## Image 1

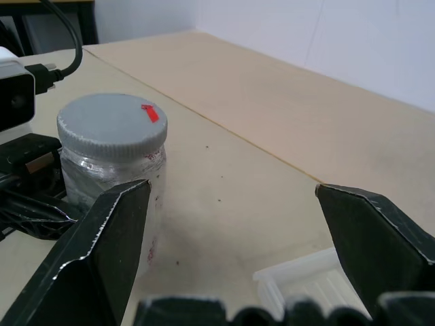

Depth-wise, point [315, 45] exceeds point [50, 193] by 49 cm.
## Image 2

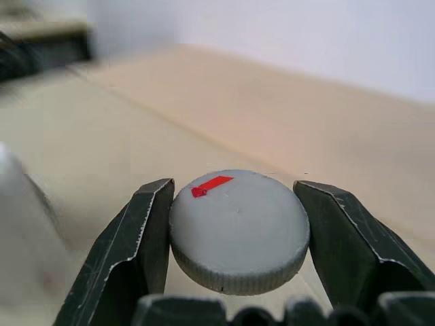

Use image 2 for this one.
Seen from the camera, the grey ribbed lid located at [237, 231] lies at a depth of 8 cm.
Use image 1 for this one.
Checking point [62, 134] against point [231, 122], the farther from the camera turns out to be point [231, 122].
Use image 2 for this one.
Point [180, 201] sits 9 cm from the camera.
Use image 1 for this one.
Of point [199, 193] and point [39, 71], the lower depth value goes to point [39, 71].
